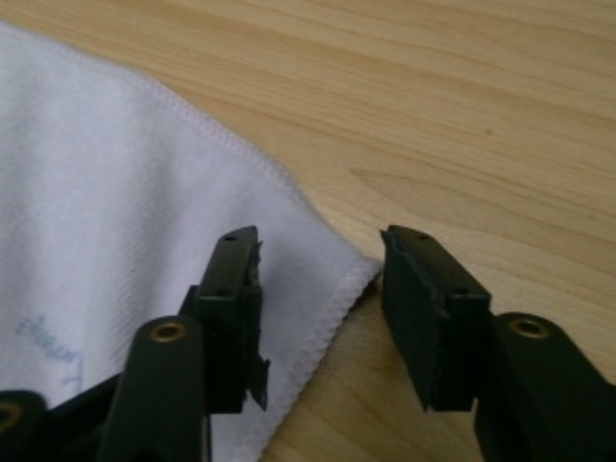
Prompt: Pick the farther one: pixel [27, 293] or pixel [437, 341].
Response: Pixel [27, 293].

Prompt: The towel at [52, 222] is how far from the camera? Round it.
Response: About 0.12 m.

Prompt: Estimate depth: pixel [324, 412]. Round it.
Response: About 0.10 m.

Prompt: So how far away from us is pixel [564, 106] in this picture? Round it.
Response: About 0.14 m.

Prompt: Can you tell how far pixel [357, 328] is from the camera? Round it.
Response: About 0.10 m.

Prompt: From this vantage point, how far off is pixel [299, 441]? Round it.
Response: About 0.10 m.

